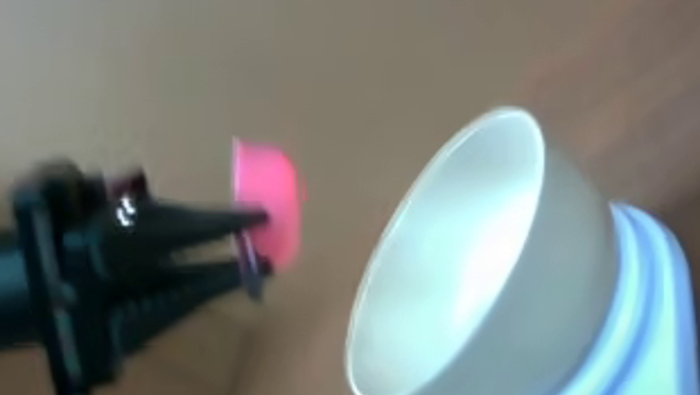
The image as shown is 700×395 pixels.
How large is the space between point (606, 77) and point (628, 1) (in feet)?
0.245

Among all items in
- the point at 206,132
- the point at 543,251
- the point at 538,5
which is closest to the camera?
the point at 543,251

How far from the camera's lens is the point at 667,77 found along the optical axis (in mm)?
469

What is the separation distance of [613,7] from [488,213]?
24.2 centimetres

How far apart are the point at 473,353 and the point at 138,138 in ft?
2.227

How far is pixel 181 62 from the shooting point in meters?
0.779

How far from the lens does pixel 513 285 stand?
12.01 inches

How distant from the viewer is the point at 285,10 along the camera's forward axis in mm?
698

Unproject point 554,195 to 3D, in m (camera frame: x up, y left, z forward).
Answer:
(0.001, -0.087, 0.320)

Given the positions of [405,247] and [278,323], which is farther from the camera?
[278,323]

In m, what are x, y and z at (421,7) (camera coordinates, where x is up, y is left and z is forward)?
(0.172, -0.063, 0.662)

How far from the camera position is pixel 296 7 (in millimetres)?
693

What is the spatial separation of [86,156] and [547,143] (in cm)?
75.7

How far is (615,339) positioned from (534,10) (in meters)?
0.381

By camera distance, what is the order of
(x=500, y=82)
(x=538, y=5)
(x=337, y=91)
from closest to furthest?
(x=538, y=5) < (x=500, y=82) < (x=337, y=91)

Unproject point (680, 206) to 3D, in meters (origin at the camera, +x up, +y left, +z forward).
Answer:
(-0.004, -0.173, 0.399)

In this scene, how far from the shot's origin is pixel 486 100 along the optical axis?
72.4cm

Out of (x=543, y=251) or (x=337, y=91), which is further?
(x=337, y=91)

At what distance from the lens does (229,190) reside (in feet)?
3.051

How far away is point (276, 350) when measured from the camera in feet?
3.210

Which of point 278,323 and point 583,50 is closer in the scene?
point 583,50

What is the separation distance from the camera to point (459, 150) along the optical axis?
1.434 feet

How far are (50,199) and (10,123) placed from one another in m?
0.722
